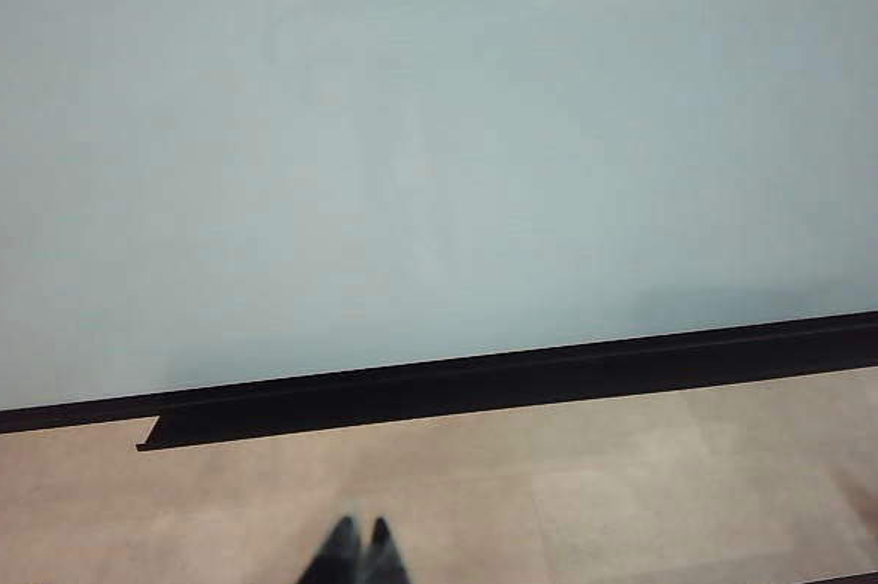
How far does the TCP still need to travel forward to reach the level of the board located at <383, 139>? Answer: 10.1 inches
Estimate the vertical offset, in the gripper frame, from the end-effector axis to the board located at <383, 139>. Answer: down by 0.9 inches
